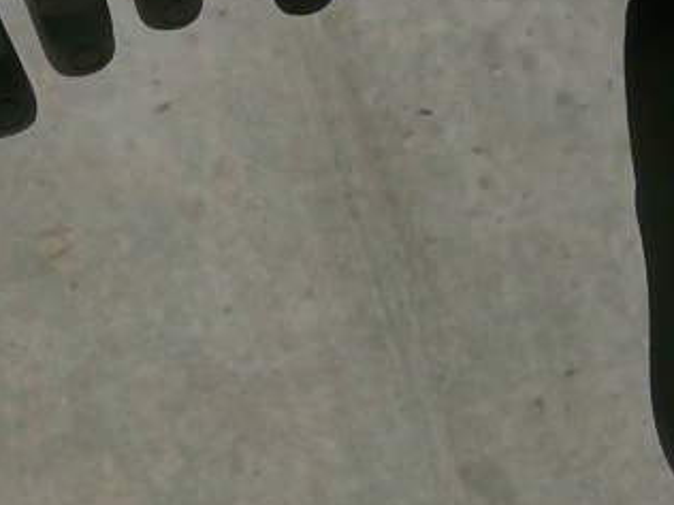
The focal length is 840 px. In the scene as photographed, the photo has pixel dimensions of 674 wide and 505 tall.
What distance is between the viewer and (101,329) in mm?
666

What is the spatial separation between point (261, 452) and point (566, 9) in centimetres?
46.9

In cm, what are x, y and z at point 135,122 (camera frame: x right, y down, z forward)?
(-16.1, -10.3, 68.1)

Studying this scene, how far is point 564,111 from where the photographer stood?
0.75 metres

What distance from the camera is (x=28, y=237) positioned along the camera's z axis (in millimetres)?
659

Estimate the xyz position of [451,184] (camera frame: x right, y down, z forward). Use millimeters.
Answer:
(98, -57, 730)

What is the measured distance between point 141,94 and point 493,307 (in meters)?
0.34

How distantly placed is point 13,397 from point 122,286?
122 mm

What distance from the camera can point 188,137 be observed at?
688mm

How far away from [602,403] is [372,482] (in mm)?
223

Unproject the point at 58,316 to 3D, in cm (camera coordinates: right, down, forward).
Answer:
(-22.0, 5.1, 66.0)

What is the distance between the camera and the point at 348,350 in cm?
70.4

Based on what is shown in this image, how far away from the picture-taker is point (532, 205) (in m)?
0.74

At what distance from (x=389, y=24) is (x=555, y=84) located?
0.16 meters

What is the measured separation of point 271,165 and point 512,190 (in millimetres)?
212

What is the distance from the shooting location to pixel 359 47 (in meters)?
0.72

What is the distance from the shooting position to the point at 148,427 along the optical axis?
66.8 cm

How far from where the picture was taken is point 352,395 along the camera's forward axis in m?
0.70
